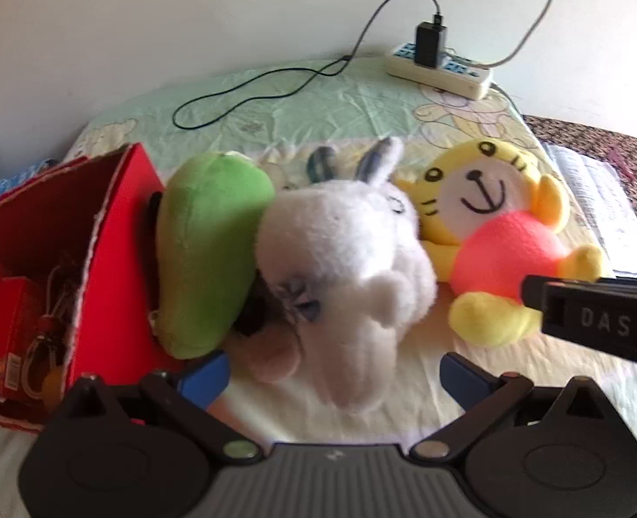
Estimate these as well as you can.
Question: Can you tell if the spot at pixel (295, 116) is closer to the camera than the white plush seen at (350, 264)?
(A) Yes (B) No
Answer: (B)

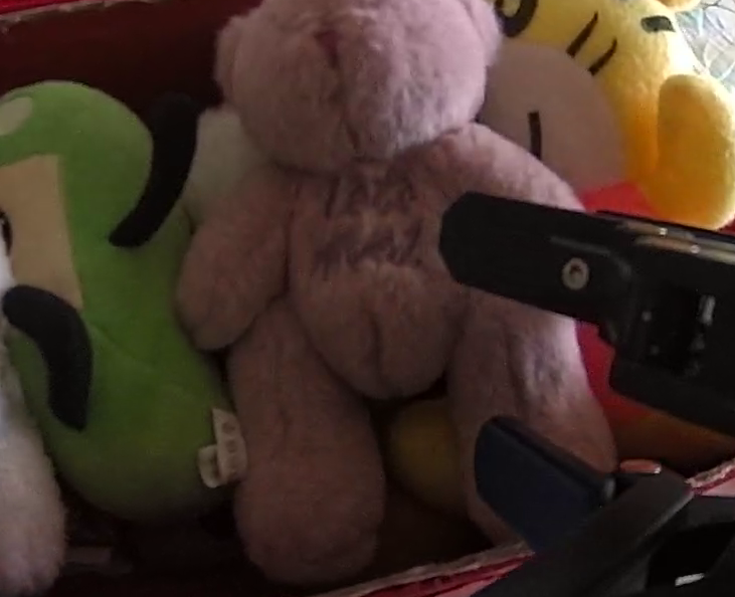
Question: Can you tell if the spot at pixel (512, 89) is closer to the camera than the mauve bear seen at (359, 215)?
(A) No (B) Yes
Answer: (A)

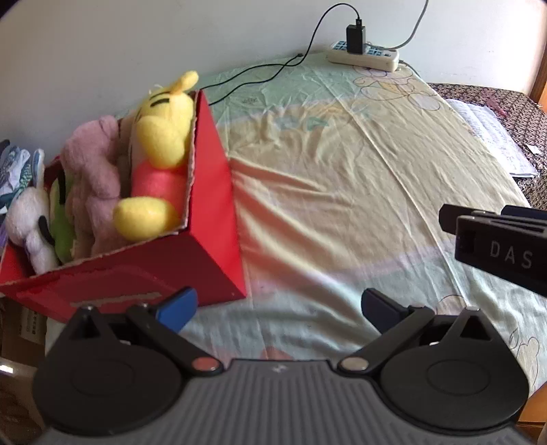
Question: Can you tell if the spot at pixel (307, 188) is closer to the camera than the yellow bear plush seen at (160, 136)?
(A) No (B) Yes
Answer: (A)

